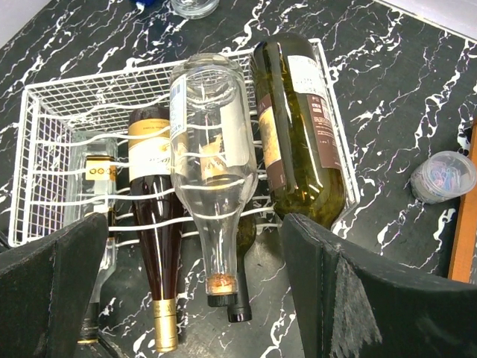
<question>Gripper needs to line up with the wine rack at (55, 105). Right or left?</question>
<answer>Left</answer>
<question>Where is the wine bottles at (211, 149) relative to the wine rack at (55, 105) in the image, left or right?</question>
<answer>Right</answer>
